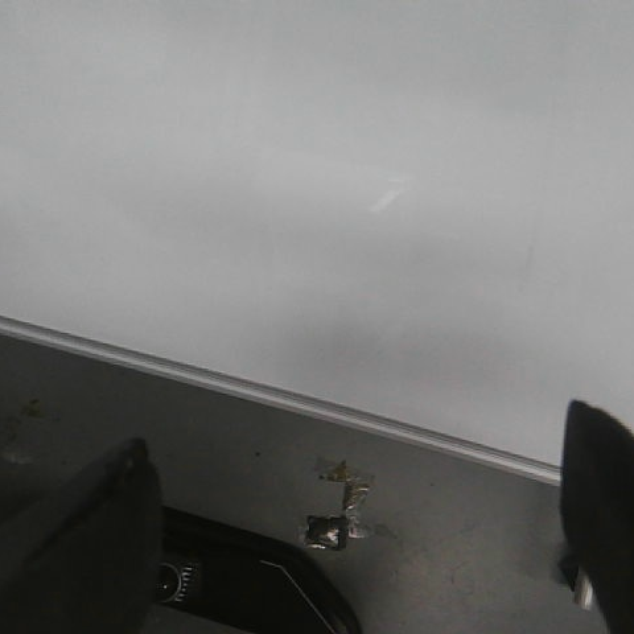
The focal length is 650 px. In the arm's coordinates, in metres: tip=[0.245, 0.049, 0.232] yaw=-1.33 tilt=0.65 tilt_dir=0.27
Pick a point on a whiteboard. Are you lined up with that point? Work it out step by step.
Whiteboard: pixel (449, 218)
Spot straight below the gripper: (382, 494)
Offset right in the picture ≈ 0.037 m
Offset up in the picture ≈ 0.117 m
Picture right, in the arm's axes = (cos(yaw), sin(yaw)) = (cos(-1.33), sin(-1.33)) = (0.238, -0.971)
Picture up, in the arm's axes = (-sin(yaw), cos(yaw)) = (0.971, 0.238)
Move = offset right × picture right + offset up × picture up = 0.037 × (0.238, -0.971) + 0.117 × (0.971, 0.238) = (0.122, -0.008) m
Target = tip + move = (0.245, 0.049) + (0.122, -0.008) = (0.367, 0.041) m
Distance to move = √(0.122² + (-0.008)²) = 0.122 m
Lined up (within 0.02 m)? 0.122 ≥ 0.02, so no
